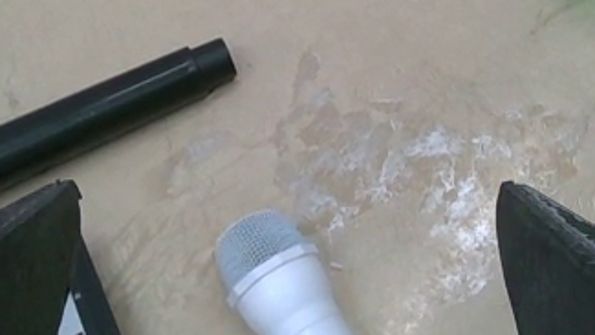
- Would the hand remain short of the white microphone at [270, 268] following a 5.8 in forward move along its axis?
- No.
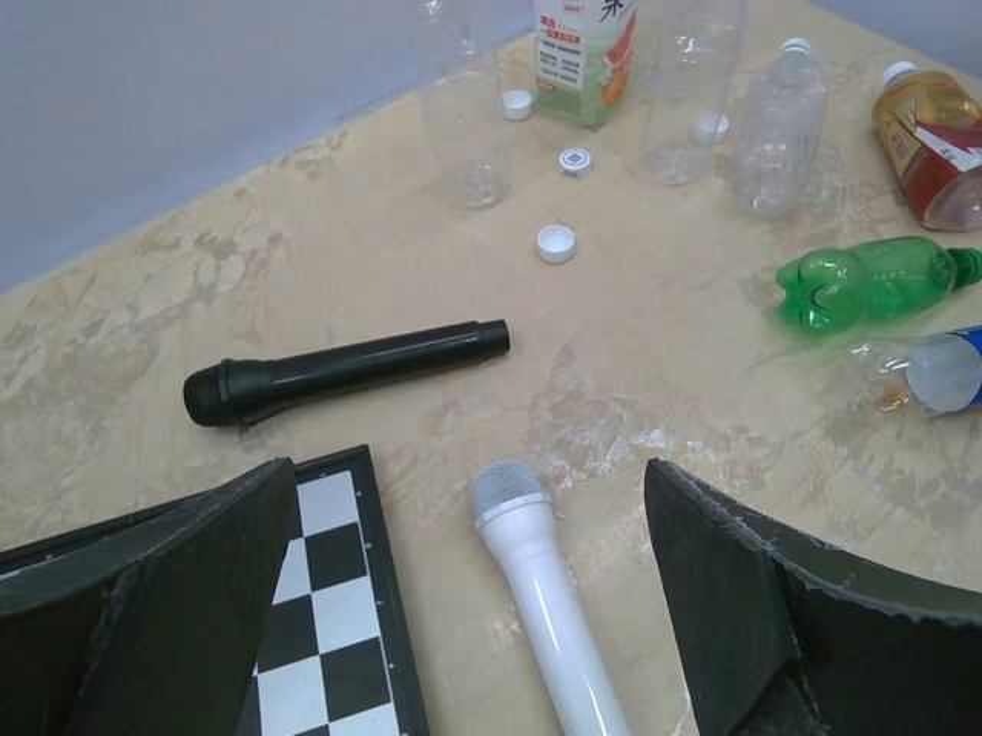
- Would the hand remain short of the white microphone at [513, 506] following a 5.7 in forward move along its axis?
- No.
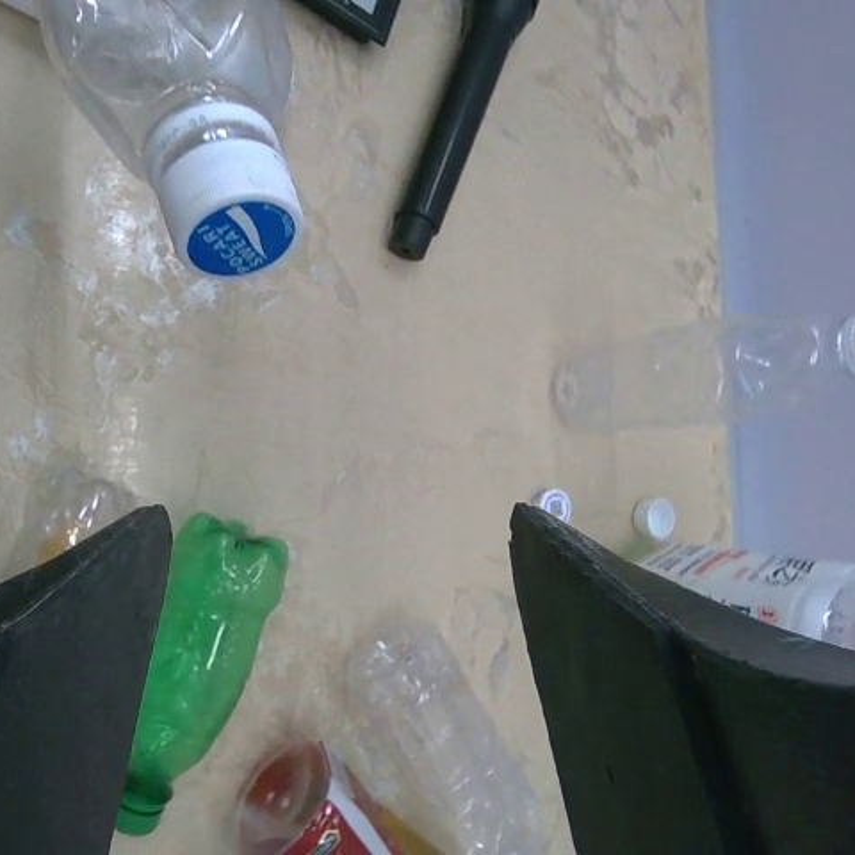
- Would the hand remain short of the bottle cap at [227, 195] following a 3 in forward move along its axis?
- No.
